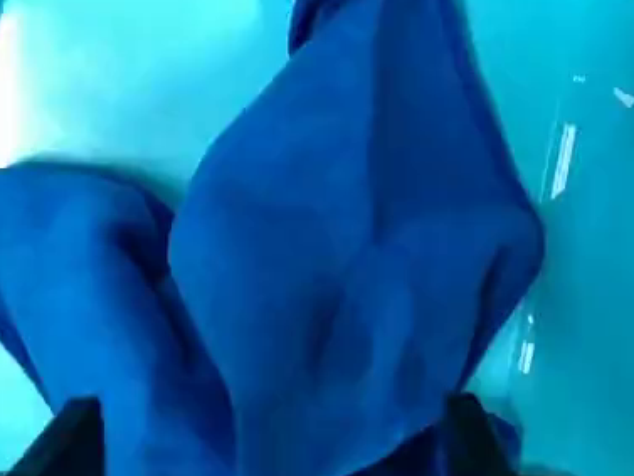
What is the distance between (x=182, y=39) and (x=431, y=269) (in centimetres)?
10.3

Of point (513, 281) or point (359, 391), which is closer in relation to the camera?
point (359, 391)

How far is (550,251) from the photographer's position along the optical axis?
8.07 inches

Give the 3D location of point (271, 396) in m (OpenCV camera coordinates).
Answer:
(-0.011, 0.037, 0.158)

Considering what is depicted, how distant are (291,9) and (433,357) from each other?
0.362 ft

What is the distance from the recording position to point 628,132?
164 mm

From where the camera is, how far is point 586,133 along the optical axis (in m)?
0.188

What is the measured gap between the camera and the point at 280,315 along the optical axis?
0.538 feet

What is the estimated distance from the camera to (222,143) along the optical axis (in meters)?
0.176

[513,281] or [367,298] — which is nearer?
[367,298]

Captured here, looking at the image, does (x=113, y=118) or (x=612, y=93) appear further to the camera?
(x=113, y=118)

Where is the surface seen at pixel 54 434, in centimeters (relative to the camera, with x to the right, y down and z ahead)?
(-5.0, 3.7, 12.6)

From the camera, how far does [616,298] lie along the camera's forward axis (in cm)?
16.4

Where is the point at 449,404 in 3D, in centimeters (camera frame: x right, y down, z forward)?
(2.7, 3.4, 13.8)

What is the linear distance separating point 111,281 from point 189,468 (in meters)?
0.053

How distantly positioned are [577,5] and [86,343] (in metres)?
0.173

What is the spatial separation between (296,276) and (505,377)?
0.306 feet

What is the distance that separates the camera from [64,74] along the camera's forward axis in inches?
7.88

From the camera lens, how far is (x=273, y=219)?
0.169m

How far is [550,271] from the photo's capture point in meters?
0.204

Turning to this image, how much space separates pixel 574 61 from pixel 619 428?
0.349 ft
